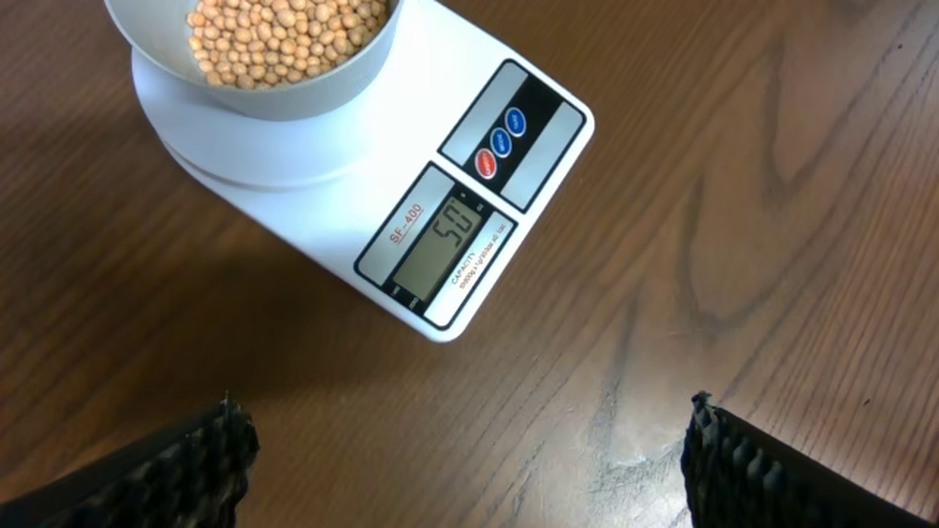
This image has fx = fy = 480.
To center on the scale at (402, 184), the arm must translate left.
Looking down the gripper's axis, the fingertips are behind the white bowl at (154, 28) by 139 millimetres.
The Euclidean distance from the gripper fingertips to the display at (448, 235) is 150 millimetres.
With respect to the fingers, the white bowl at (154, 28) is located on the left.
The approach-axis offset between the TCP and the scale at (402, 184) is 159 millimetres.
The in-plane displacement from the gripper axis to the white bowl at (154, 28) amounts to 127 millimetres to the left and 74 millimetres up.
